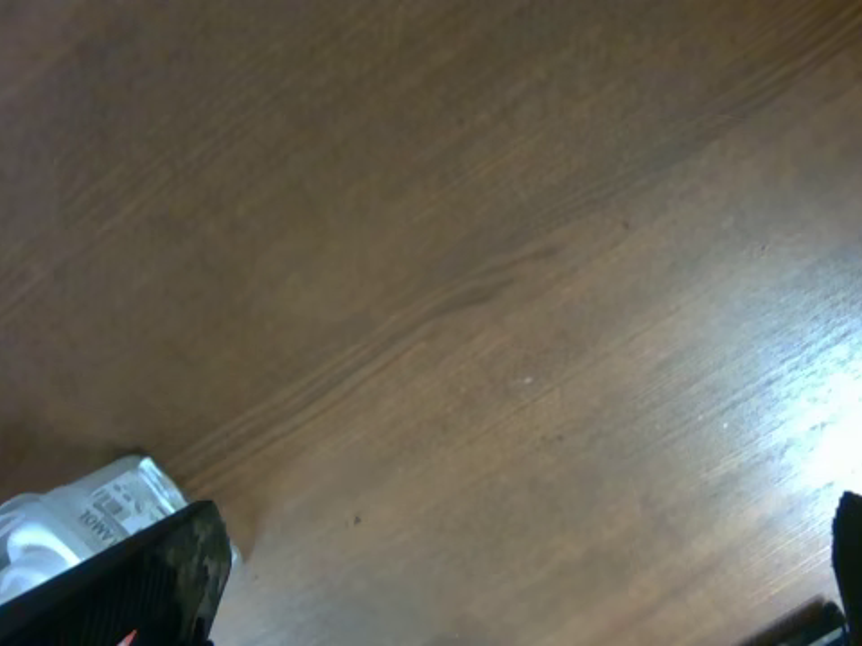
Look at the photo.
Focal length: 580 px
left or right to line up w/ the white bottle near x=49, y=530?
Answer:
left
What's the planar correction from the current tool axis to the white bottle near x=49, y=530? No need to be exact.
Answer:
left: 24 centimetres and down: 15 centimetres
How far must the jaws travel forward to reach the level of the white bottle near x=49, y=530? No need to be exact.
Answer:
16 centimetres
